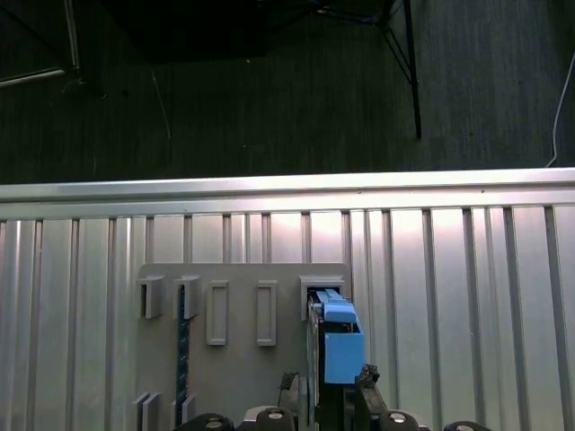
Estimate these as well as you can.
the surface at <297, 307> observed depth ... 33.5 centimeters
the surface at <294, 141> observed depth ... 116.6 centimeters
the surface at <507, 356> observed depth ... 33.7 centimeters
the surface at <365, 270> observed depth ... 34.6 centimeters
the surface at <519, 101> observed depth ... 116.2 centimeters
the surface at <194, 192> observed depth ... 35.3 centimeters
